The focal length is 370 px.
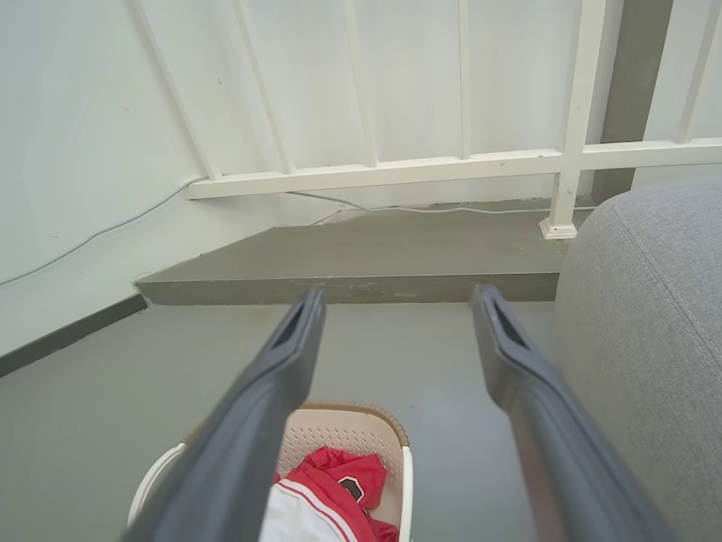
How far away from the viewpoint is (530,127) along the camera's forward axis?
90.9 centimetres

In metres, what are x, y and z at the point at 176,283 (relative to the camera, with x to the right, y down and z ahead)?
(-0.446, 0.030, 0.922)

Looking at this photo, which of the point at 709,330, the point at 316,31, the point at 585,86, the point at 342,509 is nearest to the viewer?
the point at 709,330

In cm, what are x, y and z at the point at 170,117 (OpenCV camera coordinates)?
(-42.0, -34.0, 83.2)

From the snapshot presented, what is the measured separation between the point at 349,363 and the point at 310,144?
0.621 metres

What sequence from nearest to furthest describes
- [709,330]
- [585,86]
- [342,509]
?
[709,330] < [342,509] < [585,86]

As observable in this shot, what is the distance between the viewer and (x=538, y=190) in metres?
0.951

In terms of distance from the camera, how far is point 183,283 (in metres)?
0.918

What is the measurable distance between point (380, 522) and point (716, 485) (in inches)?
14.50

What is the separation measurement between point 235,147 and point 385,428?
30.24 inches

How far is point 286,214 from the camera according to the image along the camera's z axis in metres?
1.084

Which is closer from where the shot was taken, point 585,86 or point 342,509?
point 342,509

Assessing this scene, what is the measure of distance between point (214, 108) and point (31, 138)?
1.159ft

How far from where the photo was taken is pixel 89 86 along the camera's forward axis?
0.737 metres

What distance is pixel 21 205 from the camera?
2.497 ft

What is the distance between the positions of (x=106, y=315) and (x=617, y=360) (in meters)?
1.062

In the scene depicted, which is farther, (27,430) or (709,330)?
(27,430)

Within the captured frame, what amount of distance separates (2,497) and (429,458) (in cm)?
69.7

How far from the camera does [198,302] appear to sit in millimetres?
943

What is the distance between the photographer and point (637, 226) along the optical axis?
0.355 meters

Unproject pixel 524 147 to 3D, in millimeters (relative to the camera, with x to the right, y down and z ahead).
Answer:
(433, -327, 939)

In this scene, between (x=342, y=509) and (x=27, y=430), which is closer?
(x=342, y=509)

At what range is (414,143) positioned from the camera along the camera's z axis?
3.249 feet
